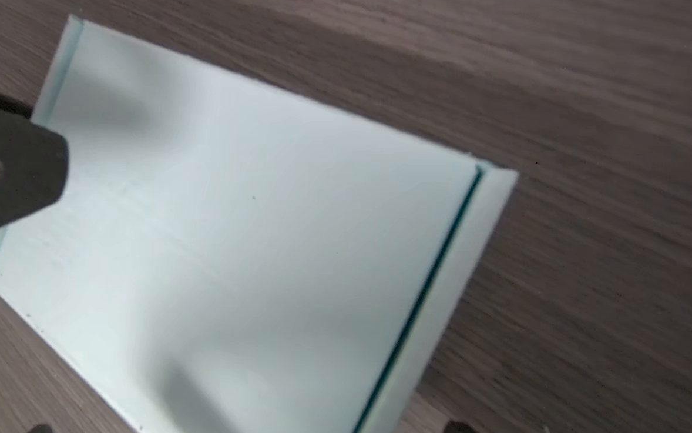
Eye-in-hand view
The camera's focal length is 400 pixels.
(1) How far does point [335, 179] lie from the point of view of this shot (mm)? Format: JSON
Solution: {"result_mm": 101}
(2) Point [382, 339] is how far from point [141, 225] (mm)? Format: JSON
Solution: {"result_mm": 76}
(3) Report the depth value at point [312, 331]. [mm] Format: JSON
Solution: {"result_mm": 98}
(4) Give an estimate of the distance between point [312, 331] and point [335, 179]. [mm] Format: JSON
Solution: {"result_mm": 36}
